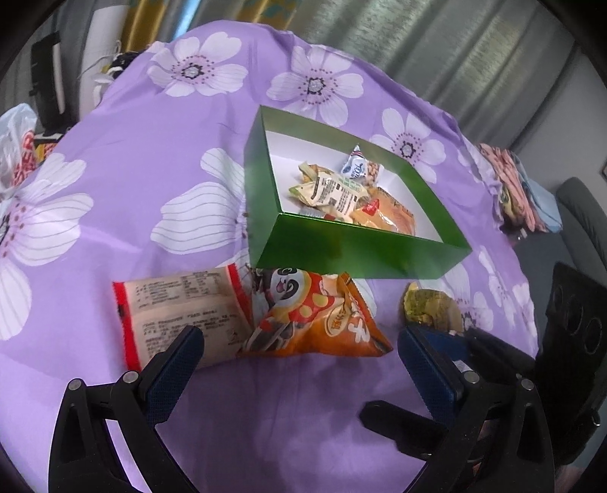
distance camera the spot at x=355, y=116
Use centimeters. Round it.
Roughly 49 centimeters.
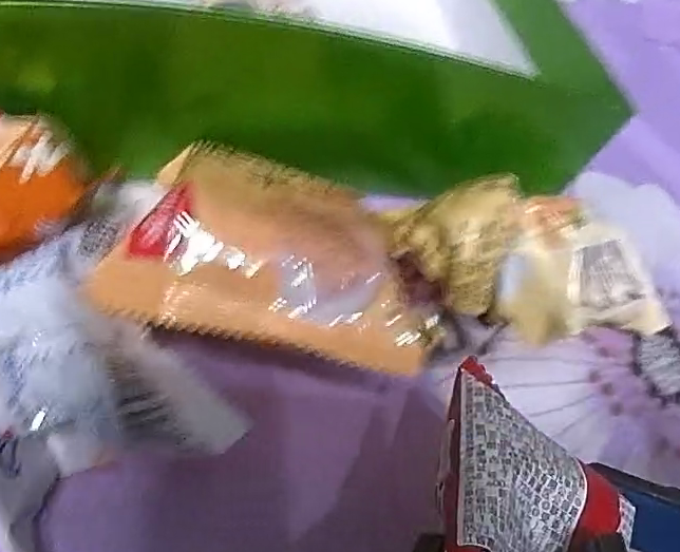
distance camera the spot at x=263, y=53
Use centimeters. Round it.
Roughly 19 centimeters.
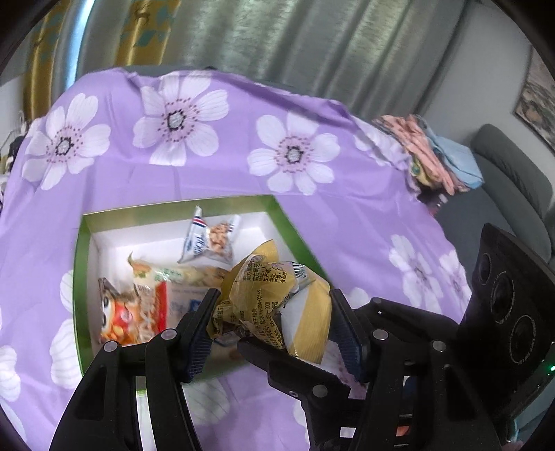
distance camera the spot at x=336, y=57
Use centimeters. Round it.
Roughly 70 centimeters.
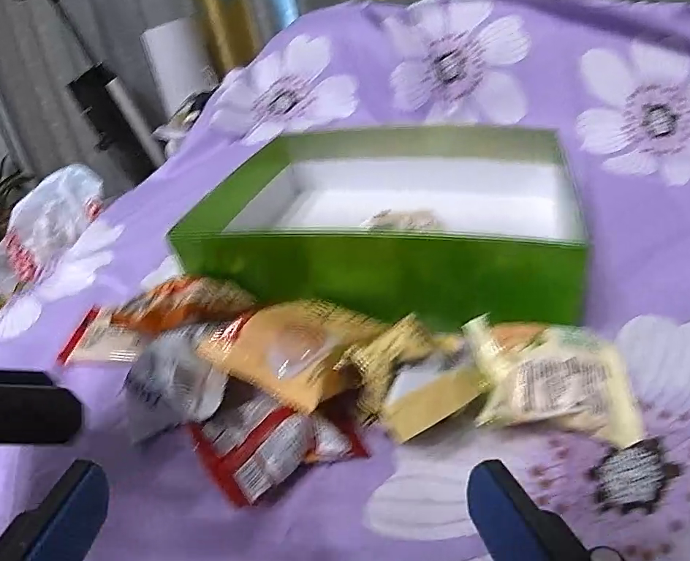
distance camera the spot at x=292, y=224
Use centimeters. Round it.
Roughly 42 centimeters.
